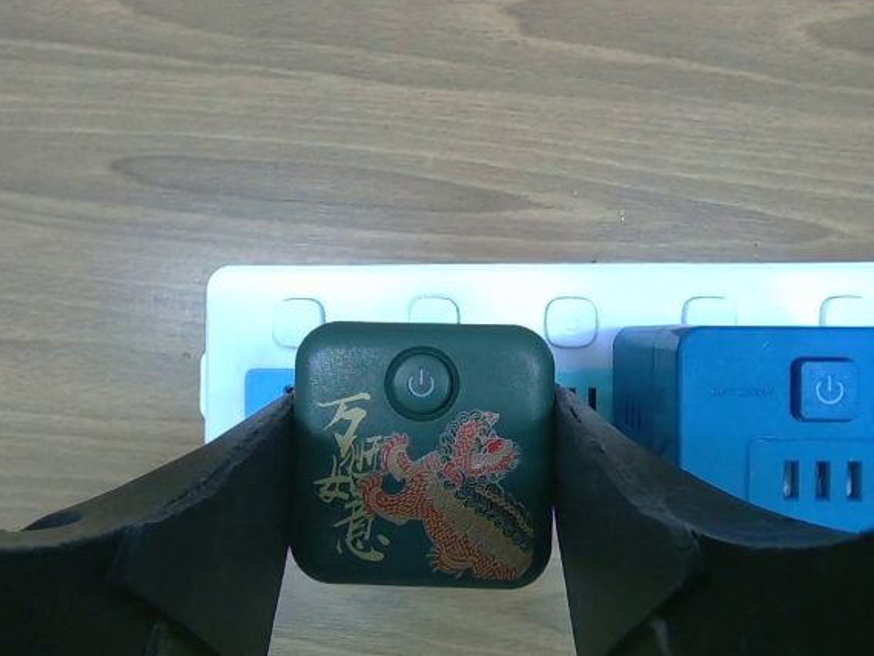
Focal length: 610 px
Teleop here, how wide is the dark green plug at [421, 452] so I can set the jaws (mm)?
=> It's about 54 mm across.
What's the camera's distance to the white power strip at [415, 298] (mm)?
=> That's 187 mm.
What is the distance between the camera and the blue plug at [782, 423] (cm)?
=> About 12.2 cm from the camera.
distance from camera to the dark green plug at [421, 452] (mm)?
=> 126 mm or so.
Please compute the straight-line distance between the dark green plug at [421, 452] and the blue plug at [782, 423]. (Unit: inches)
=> The distance is about 2.9 in.
